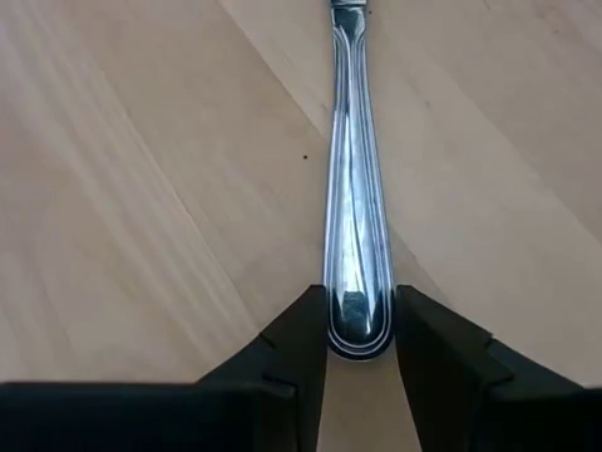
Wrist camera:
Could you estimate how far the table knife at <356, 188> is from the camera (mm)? 112 mm
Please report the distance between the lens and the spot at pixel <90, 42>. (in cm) 13.6 cm
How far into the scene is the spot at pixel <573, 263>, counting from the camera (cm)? 10.7 cm
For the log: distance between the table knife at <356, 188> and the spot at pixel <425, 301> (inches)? 1.5 in
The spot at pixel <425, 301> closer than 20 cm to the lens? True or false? true
